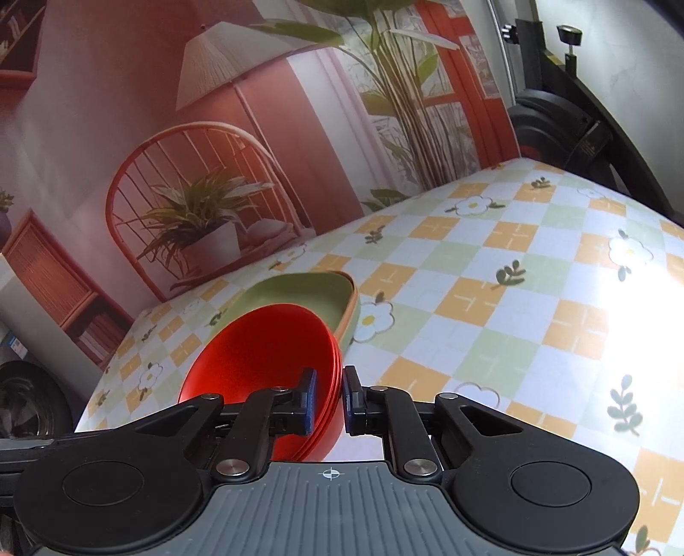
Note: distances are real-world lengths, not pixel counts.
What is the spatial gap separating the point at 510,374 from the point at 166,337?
55.5 cm

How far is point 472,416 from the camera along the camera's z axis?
0.081m

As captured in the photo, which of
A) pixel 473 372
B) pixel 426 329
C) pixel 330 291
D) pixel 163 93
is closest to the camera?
pixel 473 372

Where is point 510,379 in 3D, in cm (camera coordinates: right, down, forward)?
(14.2, 6.2, 21.3)

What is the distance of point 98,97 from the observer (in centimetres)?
42.4

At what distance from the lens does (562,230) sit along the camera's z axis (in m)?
0.293

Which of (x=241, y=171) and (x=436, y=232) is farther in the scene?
(x=241, y=171)

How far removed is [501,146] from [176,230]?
0.754 meters

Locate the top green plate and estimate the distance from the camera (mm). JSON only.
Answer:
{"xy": [299, 291], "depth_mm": 391}

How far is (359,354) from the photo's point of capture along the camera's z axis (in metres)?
0.311

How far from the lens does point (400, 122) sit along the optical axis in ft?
1.865

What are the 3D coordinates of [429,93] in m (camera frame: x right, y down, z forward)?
(0.209, -0.419, 0.528)

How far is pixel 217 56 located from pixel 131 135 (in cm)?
23.2

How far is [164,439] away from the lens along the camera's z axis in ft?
0.205

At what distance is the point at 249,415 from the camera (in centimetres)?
8.1

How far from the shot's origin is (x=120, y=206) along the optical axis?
577 mm

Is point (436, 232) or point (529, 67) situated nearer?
point (436, 232)

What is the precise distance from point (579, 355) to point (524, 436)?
0.658 feet
